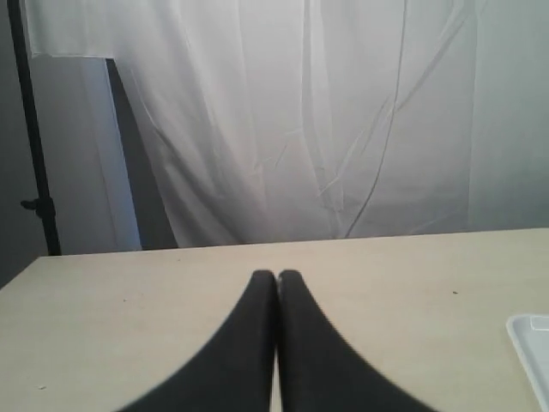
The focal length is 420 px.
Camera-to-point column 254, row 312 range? 90 mm.
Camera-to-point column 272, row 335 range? 91 mm.
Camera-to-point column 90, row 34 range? 807 mm.
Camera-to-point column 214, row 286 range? 588 mm.
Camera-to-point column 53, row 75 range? 821 mm.
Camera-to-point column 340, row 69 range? 758 mm.
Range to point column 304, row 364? 72 mm.
